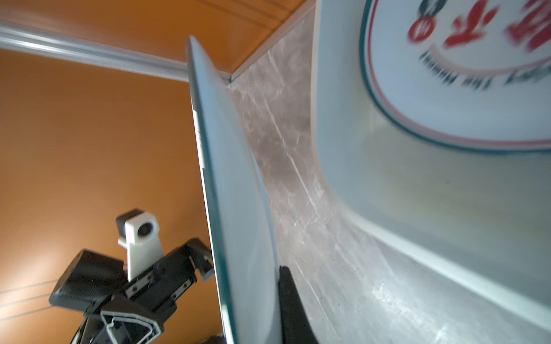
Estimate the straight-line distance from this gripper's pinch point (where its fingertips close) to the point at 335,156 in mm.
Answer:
134

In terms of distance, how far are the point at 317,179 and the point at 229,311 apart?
0.283 metres

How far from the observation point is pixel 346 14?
195 millimetres

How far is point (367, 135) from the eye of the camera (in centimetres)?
21.7

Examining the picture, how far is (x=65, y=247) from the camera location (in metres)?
0.565

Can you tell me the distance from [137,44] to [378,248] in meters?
0.728

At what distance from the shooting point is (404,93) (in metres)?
0.165

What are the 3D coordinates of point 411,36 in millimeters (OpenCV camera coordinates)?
(121, -104, 165)

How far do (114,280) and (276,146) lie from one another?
352 millimetres

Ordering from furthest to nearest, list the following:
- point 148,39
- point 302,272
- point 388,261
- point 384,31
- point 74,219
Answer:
point 74,219 → point 148,39 → point 302,272 → point 388,261 → point 384,31

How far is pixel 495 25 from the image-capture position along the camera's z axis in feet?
0.409

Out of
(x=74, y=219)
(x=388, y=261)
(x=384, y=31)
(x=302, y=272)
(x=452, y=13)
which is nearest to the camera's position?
(x=452, y=13)

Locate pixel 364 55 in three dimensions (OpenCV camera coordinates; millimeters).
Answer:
(91, -99, 183)

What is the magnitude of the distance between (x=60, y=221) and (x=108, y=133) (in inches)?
10.66

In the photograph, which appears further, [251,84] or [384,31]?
[251,84]

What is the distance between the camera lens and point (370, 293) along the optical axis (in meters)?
0.243

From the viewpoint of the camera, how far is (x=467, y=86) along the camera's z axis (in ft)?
0.445

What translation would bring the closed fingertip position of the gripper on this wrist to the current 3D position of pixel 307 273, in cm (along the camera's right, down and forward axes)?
(6.9, 12.8, 25.2)

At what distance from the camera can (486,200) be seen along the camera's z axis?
152mm

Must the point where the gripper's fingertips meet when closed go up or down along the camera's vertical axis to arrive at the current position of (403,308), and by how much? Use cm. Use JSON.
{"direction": "down", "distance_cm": 9.4}

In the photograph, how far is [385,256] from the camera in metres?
0.225

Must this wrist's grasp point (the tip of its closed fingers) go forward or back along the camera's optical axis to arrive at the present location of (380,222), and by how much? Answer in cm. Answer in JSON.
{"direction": "forward", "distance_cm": 4.7}

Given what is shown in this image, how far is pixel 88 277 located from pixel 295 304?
0.351 metres

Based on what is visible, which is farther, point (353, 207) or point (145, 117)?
point (145, 117)

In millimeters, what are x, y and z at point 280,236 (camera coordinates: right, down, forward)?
(25, 143, 421)

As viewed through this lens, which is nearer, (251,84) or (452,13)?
(452,13)

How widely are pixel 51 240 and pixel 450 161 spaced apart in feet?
2.927
